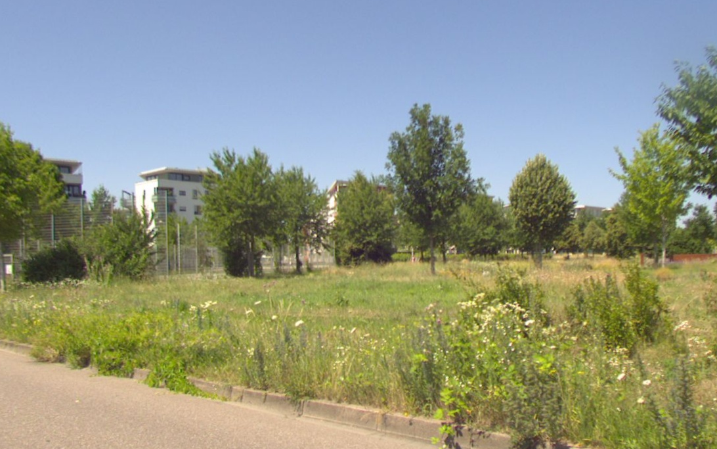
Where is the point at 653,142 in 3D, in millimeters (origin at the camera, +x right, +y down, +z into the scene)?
(13364, -3564, 30126)

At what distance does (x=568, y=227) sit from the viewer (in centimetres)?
4573

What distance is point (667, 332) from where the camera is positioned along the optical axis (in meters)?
8.27

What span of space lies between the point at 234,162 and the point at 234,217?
144 inches

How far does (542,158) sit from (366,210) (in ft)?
60.4

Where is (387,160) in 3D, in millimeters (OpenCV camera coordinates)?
(1671, -3488, 37318)

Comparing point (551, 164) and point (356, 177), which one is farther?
point (356, 177)

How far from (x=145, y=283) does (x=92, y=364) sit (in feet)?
73.7

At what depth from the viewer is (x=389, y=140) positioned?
35559mm

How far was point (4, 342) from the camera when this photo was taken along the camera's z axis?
41.4 feet

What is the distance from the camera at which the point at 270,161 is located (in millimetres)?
46307

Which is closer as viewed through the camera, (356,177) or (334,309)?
(334,309)

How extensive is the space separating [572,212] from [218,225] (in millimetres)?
24203

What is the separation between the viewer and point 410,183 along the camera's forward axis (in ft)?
115

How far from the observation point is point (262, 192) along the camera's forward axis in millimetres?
44674

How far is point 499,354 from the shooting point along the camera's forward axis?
570cm

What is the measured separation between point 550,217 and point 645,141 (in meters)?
14.6

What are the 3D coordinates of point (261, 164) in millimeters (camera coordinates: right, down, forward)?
(-6647, -3950, 45228)

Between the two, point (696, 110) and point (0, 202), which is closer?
point (696, 110)

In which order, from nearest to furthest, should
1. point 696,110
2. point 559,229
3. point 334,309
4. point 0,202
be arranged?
point 696,110 < point 334,309 < point 0,202 < point 559,229

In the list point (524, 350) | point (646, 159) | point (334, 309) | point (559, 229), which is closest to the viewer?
point (524, 350)

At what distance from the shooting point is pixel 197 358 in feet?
27.3

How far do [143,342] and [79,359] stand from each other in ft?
5.30
